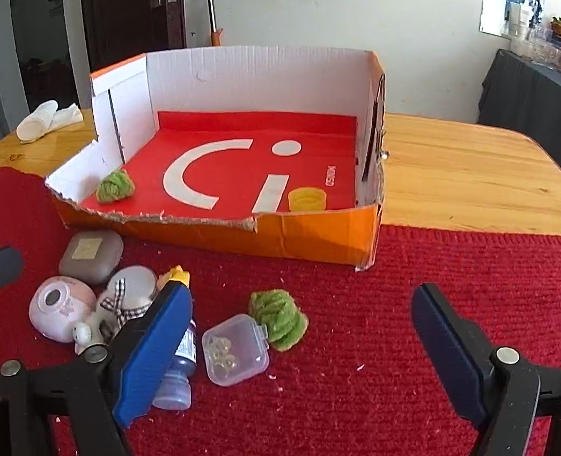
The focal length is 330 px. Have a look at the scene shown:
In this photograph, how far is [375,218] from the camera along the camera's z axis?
0.655 feet

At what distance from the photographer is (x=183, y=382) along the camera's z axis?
0.494ft

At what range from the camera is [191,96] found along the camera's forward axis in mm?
382

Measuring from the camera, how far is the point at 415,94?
124.1 cm

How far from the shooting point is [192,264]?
0.778ft

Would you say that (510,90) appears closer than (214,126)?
No

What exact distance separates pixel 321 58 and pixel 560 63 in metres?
1.203

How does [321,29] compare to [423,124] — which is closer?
[423,124]

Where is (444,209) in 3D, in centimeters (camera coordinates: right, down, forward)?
(15.4, -1.5, 28.4)

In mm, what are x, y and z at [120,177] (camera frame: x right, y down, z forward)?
(-146, -43, 275)

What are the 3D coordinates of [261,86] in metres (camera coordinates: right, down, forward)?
(-0.023, -0.164, 0.362)

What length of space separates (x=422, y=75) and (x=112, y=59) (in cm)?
134.9

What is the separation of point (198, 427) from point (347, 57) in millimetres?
354

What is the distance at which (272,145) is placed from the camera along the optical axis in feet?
1.220

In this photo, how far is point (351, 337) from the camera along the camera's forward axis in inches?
7.36

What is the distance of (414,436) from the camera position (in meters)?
0.135

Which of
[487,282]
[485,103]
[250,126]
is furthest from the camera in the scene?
[485,103]

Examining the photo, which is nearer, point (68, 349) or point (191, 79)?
point (68, 349)

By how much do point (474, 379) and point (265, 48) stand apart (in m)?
0.368

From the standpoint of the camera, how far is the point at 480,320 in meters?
0.185

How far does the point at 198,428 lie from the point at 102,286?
12.7 centimetres

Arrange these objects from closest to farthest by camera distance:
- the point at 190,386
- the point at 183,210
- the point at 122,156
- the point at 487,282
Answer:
1. the point at 190,386
2. the point at 487,282
3. the point at 183,210
4. the point at 122,156

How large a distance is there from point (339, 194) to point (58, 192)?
24.7cm
